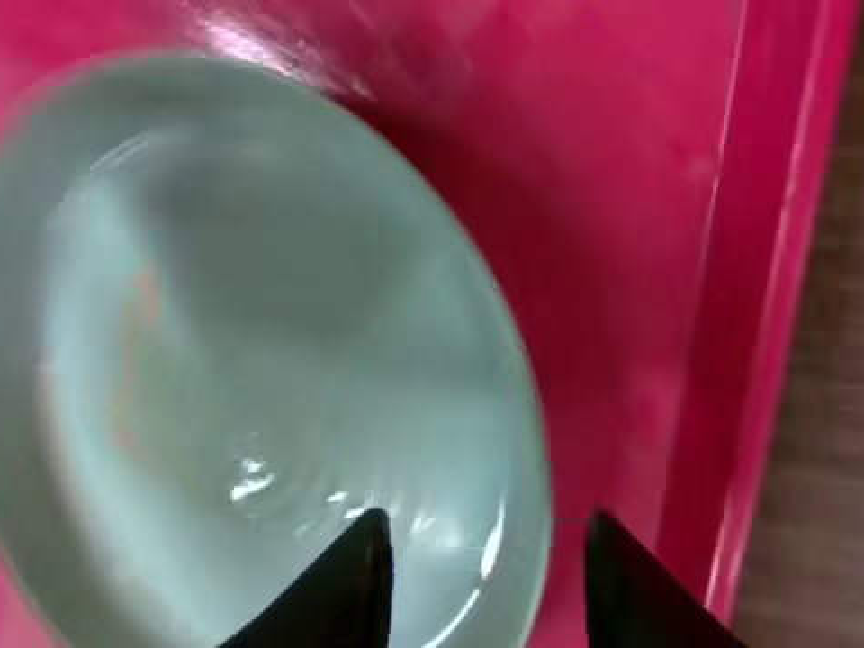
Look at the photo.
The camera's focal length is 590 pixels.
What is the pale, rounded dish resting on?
A pink tray
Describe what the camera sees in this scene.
A shiny, pale green bowl or dish with faint orange marks sits on a glossy pink tray. A brown surface shows along the right side, and two dark gripper fingertips reach in from the bottom.
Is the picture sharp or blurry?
Rather blurry
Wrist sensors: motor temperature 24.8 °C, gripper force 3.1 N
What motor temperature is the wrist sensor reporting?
The motor temperature is 24.8 °C.
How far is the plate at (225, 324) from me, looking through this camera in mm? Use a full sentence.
Seen from the camera, the plate at (225, 324) lies at a depth of 139 mm.
